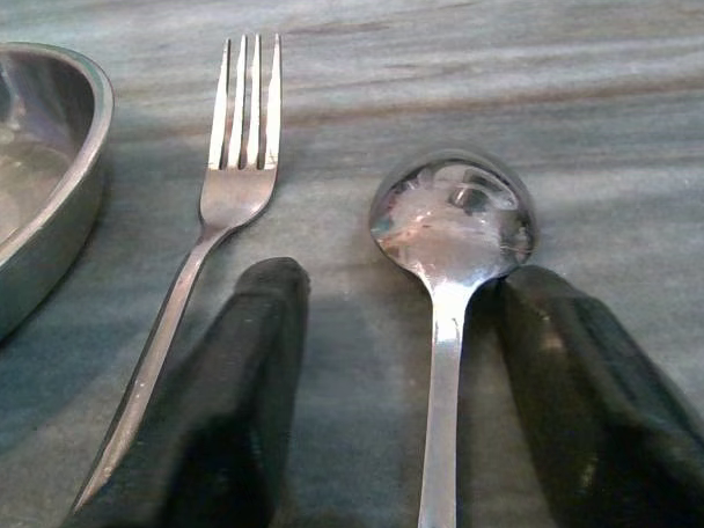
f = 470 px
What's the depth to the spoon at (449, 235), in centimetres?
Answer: By my estimate, the spoon at (449, 235) is 11.0 centimeters from the camera.
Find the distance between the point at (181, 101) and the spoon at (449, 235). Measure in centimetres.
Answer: A straight line from the point at (181, 101) to the spoon at (449, 235) would be 13.1 centimeters long.
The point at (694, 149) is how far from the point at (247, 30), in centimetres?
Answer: The vector from the point at (247, 30) to the point at (694, 149) has a length of 19.0 centimeters.
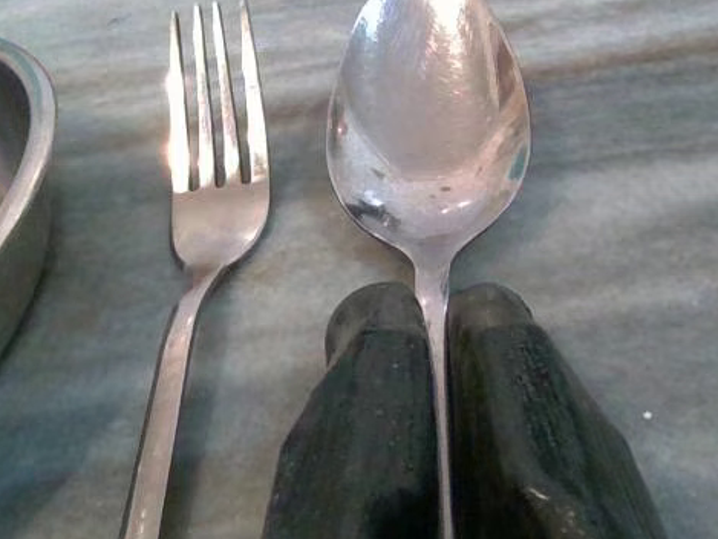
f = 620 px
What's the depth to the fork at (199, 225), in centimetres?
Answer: By my estimate, the fork at (199, 225) is 13.5 centimeters from the camera.
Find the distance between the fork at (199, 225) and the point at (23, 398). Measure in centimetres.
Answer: A straight line from the fork at (199, 225) to the point at (23, 398) would be 4.8 centimeters long.
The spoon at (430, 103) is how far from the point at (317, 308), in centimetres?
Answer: The vector from the point at (317, 308) to the spoon at (430, 103) has a length of 4.8 centimeters.
